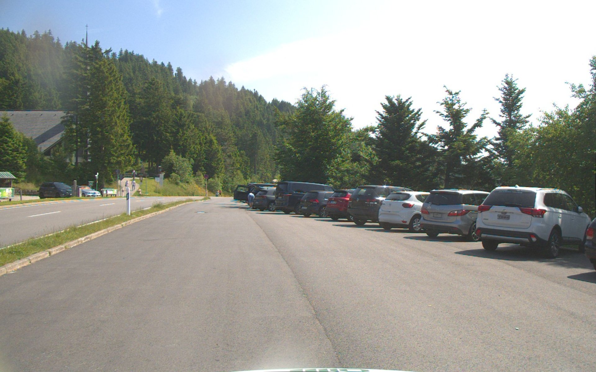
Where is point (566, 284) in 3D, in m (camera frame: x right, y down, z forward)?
(4.39, 1.62, 8.37)

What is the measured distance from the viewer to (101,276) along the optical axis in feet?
26.5

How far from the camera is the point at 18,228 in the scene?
15.7m

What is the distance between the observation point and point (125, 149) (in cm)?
7716

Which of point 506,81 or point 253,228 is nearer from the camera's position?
point 253,228

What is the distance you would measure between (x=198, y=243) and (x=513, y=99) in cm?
2490

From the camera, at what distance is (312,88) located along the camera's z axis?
41391mm

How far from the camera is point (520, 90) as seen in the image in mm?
30660

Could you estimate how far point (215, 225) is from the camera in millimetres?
18359

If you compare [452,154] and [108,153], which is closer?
[452,154]

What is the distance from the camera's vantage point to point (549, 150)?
64.6ft

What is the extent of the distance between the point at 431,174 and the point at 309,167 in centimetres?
1145

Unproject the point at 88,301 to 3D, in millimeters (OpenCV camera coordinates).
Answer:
(-2790, 1464, 6517)

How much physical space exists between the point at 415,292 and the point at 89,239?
9.20m

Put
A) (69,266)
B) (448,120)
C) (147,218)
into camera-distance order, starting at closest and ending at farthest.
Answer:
(69,266)
(147,218)
(448,120)

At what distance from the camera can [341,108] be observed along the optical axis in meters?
42.3

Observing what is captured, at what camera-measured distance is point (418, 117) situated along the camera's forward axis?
108ft

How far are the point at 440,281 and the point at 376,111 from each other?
26801mm

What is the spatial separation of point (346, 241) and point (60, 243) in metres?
7.22

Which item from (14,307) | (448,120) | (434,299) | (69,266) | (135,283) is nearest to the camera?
(14,307)

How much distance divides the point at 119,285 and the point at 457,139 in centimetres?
2900

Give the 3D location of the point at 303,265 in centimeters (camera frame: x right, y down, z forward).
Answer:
(2, 148, 944)
